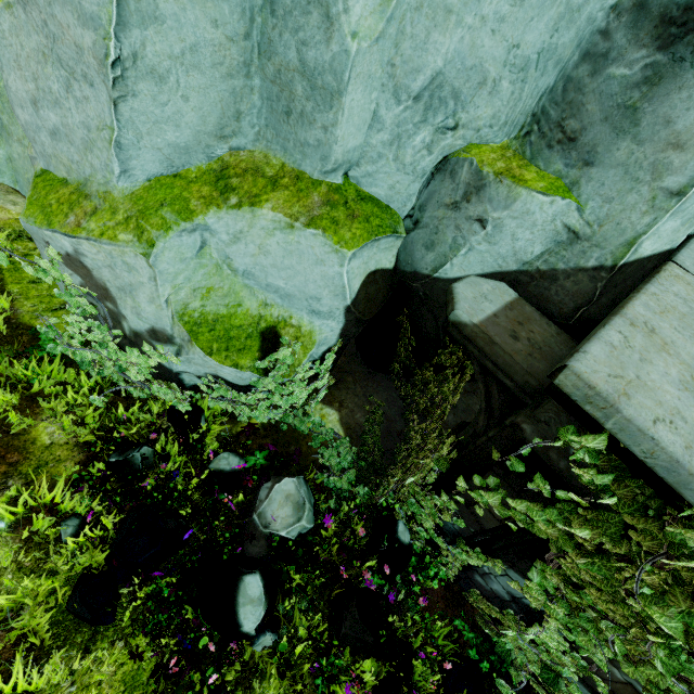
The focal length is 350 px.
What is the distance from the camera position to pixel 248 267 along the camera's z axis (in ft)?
13.8

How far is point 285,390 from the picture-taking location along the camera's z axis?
4.86 meters

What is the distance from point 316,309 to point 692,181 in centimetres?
382

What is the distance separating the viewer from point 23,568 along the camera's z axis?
11.0 ft

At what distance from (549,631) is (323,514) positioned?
2.75m

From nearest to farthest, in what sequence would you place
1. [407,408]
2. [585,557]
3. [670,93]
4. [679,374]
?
[679,374]
[585,557]
[670,93]
[407,408]

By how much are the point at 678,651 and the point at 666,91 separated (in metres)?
4.04

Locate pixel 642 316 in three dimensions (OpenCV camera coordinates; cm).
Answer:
(216, -23, 253)

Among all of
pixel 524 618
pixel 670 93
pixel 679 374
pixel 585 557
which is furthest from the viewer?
pixel 524 618

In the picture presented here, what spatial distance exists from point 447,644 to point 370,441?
8.62ft

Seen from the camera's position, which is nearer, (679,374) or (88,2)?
(679,374)

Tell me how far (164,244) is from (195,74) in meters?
1.61

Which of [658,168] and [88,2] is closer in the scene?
[88,2]

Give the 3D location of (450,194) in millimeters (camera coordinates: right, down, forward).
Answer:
(1169, -1719, 3916)

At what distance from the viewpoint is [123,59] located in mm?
2910

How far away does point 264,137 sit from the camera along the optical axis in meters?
3.92

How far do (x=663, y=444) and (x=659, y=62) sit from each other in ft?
9.99

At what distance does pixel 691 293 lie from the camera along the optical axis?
290 centimetres

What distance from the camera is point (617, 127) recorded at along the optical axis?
3074 millimetres

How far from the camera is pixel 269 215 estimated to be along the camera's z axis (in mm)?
3809

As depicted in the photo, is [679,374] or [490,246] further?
[490,246]

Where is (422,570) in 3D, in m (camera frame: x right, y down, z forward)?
(0.96, 2.85, 4.42)

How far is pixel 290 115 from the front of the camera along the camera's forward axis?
143 inches
